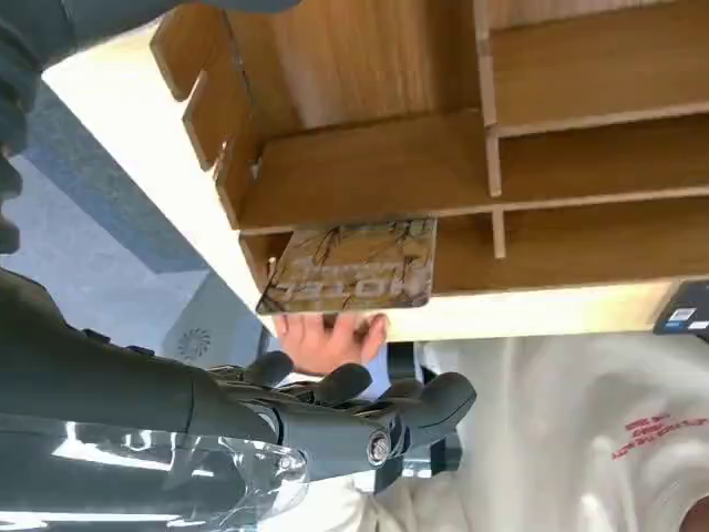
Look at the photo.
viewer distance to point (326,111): 21.1 centimeters
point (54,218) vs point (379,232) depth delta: 139.9 centimeters
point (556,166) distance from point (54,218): 177.5 centimeters
